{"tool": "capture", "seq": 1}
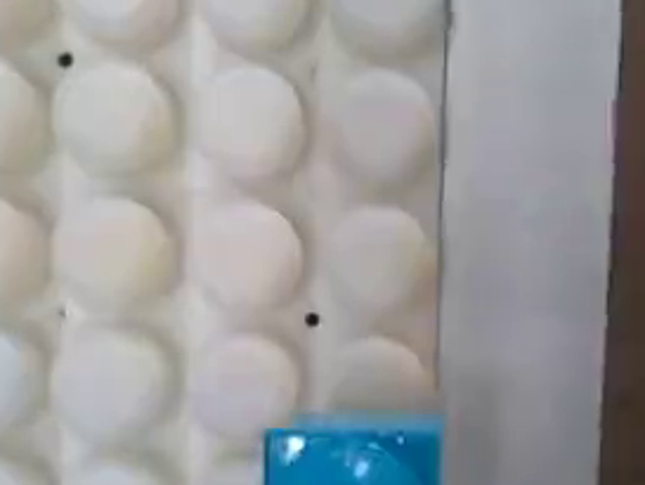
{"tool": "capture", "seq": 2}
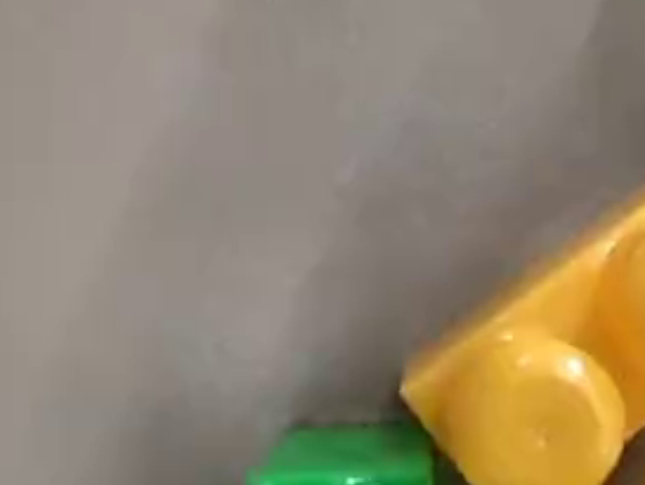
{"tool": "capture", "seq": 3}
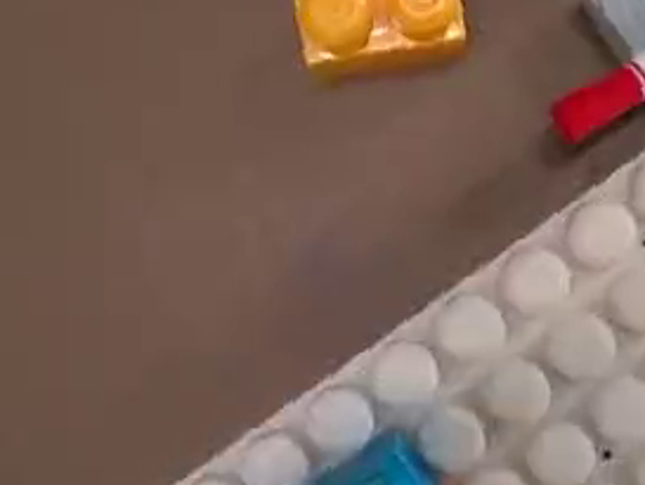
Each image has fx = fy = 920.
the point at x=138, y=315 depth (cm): 40
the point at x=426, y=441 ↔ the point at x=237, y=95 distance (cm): 16
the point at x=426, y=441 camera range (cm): 35
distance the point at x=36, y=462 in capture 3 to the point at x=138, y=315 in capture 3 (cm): 8
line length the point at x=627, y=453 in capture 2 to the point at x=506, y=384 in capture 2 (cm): 7
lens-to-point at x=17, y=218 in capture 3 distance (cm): 41
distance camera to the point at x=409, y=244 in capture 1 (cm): 22
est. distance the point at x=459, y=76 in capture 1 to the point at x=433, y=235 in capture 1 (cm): 4
